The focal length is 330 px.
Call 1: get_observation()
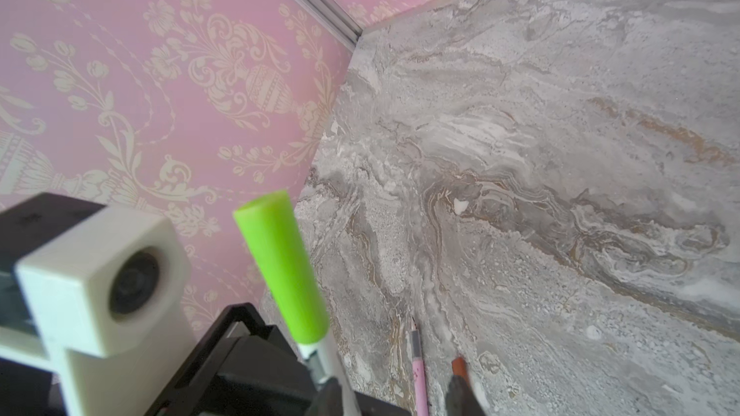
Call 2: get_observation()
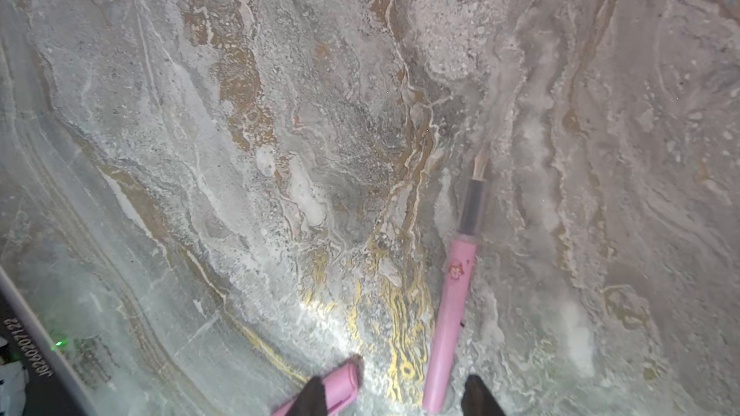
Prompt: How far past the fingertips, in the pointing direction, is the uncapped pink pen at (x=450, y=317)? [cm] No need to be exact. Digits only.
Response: 6

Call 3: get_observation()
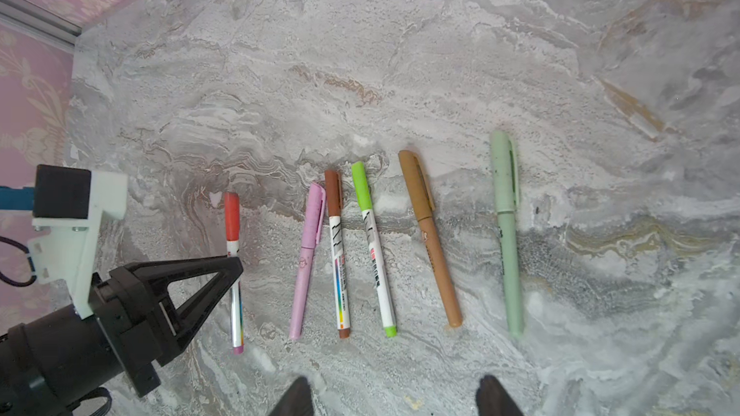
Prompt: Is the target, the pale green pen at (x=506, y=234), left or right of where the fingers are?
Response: right

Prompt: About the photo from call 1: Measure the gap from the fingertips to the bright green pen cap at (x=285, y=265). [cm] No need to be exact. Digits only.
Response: 5

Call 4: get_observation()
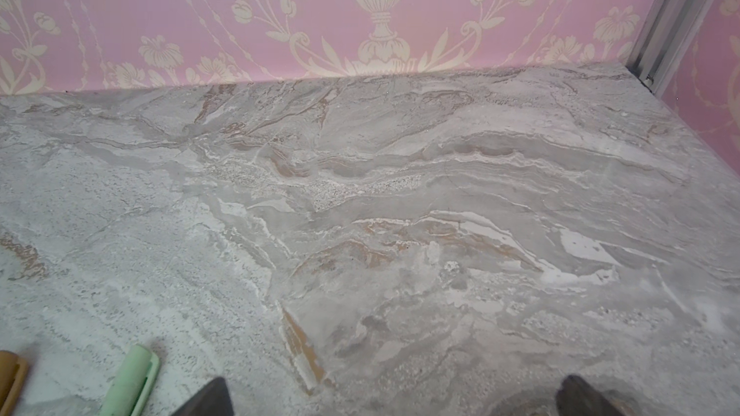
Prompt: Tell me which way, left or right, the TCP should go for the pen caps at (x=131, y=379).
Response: left

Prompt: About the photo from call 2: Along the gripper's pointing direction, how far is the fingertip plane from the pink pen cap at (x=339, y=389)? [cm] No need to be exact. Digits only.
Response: 5

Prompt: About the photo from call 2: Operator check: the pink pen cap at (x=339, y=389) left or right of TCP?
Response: left

